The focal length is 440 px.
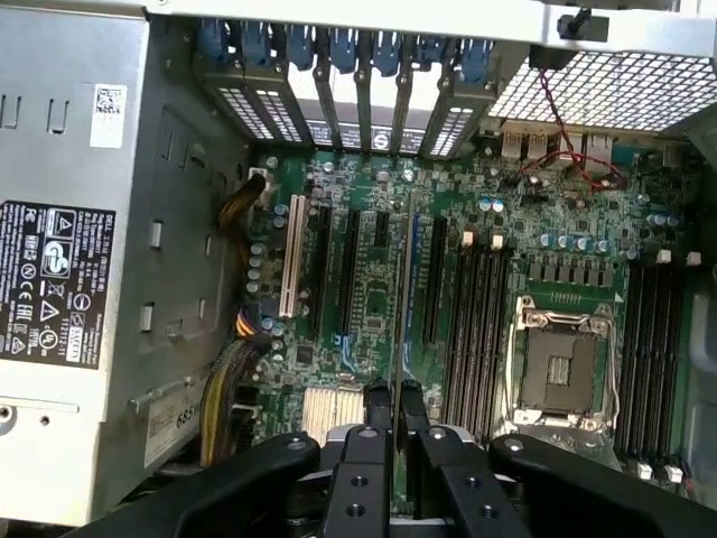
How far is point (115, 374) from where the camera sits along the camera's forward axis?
0.18 metres

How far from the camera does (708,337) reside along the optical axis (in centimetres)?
30.2

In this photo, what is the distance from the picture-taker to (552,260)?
0.32 m

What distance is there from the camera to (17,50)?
0.587 ft

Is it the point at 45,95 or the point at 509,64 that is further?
the point at 509,64

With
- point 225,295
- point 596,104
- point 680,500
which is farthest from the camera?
point 225,295

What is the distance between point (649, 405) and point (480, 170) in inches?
8.08

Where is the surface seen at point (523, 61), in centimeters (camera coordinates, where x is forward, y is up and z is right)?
(19.4, 9.4, 7.4)

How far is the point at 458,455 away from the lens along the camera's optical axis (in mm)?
100

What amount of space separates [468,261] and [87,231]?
234 millimetres

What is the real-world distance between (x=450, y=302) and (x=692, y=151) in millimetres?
197

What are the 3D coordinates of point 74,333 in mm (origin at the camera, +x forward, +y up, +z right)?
(176, -24, -114)

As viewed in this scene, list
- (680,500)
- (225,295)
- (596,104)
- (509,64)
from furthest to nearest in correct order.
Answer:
(225,295) → (596,104) → (509,64) → (680,500)

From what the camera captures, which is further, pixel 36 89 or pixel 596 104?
pixel 596 104

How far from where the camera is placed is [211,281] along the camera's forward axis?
0.28 m

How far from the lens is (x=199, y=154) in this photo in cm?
23.9

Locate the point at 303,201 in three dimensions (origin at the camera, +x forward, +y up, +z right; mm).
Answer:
(308, 51, -38)

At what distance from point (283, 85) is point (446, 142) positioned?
11.1cm

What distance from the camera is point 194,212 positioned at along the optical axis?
0.24 metres

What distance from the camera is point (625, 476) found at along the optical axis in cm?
8.8

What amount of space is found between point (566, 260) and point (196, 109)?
261mm

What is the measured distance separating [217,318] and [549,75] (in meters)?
0.24

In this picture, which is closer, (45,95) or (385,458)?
(385,458)
